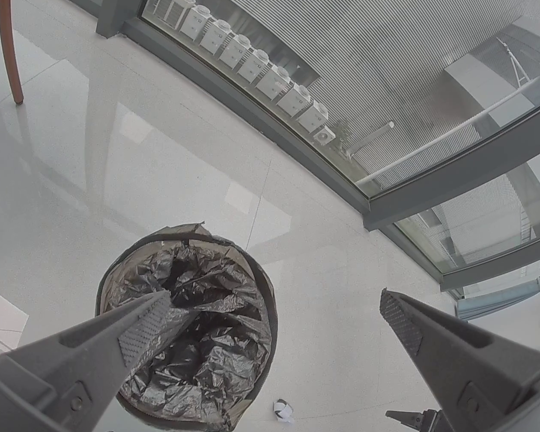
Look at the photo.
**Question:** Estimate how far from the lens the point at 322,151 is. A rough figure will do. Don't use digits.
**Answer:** Ninety-seven centimetres.

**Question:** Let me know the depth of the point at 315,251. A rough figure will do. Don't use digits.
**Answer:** Eighty-one centimetres.

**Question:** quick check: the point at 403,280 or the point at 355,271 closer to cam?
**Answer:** The point at 355,271.

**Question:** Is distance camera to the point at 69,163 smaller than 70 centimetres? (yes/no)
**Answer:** Yes.

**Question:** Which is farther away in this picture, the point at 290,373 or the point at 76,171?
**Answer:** The point at 290,373.

